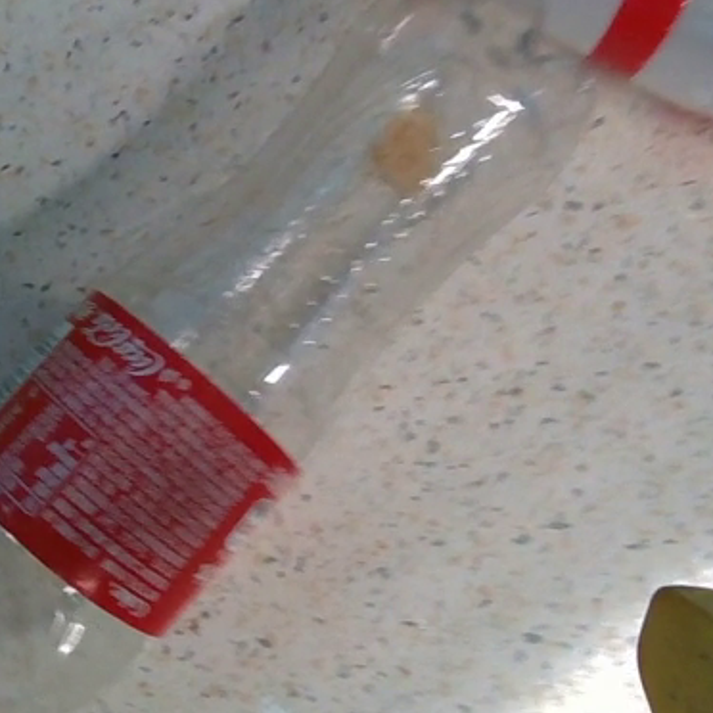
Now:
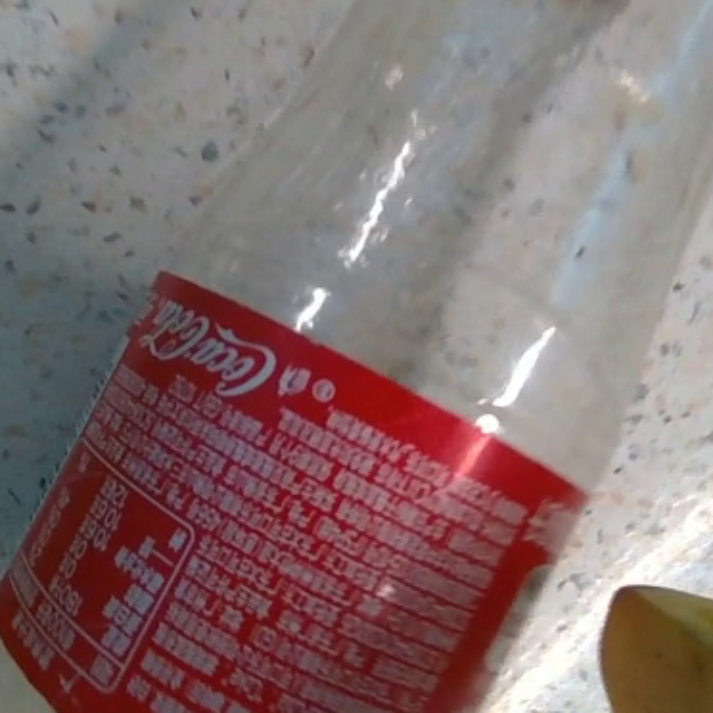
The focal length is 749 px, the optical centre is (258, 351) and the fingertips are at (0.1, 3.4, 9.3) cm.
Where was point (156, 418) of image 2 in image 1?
[86, 376]
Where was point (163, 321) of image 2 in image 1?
[99, 323]
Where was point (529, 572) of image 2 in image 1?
[257, 499]
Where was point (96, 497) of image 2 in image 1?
[41, 412]
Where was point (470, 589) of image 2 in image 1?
[230, 499]
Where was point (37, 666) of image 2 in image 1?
out of view
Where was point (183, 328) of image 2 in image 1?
[112, 331]
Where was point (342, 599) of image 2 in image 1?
[166, 489]
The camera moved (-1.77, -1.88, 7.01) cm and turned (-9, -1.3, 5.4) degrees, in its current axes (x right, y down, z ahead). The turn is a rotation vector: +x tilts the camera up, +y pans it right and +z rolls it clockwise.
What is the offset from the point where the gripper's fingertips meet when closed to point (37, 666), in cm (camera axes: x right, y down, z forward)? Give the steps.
Same point in image 1: out of view, so can't triangulate
Estimated depth: about 7.3 cm
Right of the camera = (x - centre x) * depth / focal length = (37 - 258) * 7.3 / 749 = -2.2 cm
Down from the camera = (y - centre y) * depth / focal length = (666 - 351) * 7.3 / 749 = 3.1 cm
From the fingertips = (right, down, depth) - fingertips = (-2.2, 3.1, 7.3) - (0.1, 3.4, 9.3) = (-2.3, -0.3, -2.0) cm
Would the fingertips close on that exact spot? maybe
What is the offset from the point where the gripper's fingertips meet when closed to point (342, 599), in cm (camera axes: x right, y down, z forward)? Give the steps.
Same point in image 1: (166, 489)
Lens distortion: small
Without the rotation = (166, 489) rotated by (9, 1.3, -5.4) degrees = (192, 377)
Shift in y = 377 - 599 = -222 px
Pixels from centre = 377 - 351 = 26 px
Depth = (focal length * move down - pixels from centre * move ahead) / shift = (749 * (-1.88) - 26 * 7.01) / (-222) = (-1408.12 - 182.26) / (-222) = -1590.38 / (-222) = 7.2 cm
Right of the camera = (x - centre x) * depth / focal length = (342 - 258) * 7.2 / 749 = 0.8 cm
Down from the camera = (y - centre y) * depth / focal length = (599 - 351) * 7.2 / 749 = 2.4 cm
From the fingertips = (right, down, depth) - fingertips = (0.8, 2.4, 7.2) - (0.1, 3.4, 9.3) = (0.7, -1.0, -2.1) cm
Would the fingertips close on that exact spot? no
